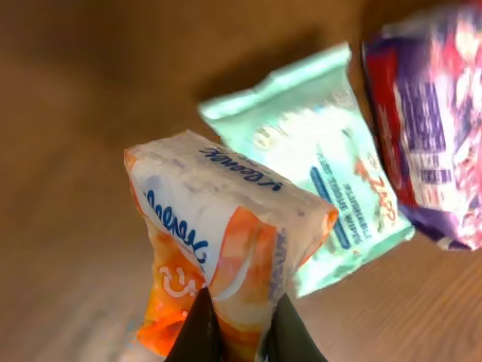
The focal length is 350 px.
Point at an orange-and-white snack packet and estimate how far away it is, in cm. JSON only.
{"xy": [238, 226], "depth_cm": 6.8}
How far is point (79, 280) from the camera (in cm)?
19.4
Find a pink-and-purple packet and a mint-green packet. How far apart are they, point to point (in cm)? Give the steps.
Pink-and-purple packet: pixel (471, 65), depth ≈ 17.1 cm
Mint-green packet: pixel (290, 122), depth ≈ 19.3 cm
Offset in the image plane ≈ 9.1 cm
Depth offset = 19.3 - 17.1 = 2.2 cm
Straight-line distance = √(offset in the image plane² + depth offset²) = √(9.1² + 2.2²) = 9.4 cm
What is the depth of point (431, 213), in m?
0.203
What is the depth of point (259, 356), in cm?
6.2
